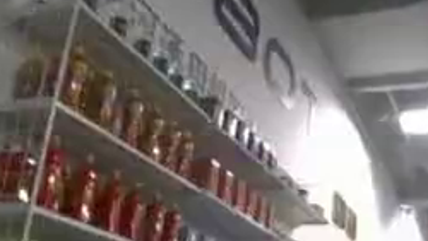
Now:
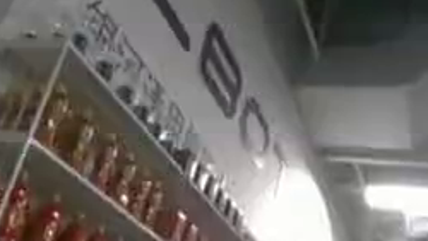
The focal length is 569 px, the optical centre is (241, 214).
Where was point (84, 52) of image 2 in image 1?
[96, 10]
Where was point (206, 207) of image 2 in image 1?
[239, 153]
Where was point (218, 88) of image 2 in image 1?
[236, 31]
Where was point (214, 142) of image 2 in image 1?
[239, 87]
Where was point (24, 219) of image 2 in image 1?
[63, 183]
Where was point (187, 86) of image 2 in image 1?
[204, 33]
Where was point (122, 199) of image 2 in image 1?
[154, 153]
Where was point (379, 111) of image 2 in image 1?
[405, 33]
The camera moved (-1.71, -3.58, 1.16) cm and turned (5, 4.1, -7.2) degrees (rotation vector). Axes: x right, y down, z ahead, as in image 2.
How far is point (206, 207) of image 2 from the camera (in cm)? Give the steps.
Match in image 1: (239, 153)
Lens distortion: small
With the camera's turn undone = (239, 153) rotated by (-5, -4.1, 7.2) degrees = (203, 200)
Parallax in y = 200 - 207 = -7 px, too small to triangulate
Depth by eye: about 277.8 cm
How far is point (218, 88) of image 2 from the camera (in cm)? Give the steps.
Match in image 1: (236, 31)
Lens distortion: small
With the camera's turn undone = (236, 31) rotated by (-5, -4.1, 7.2) degrees = (215, 82)
Parallax in y = 82 - 88 = -6 px, too small to triangulate
Depth by eye: about 346.7 cm
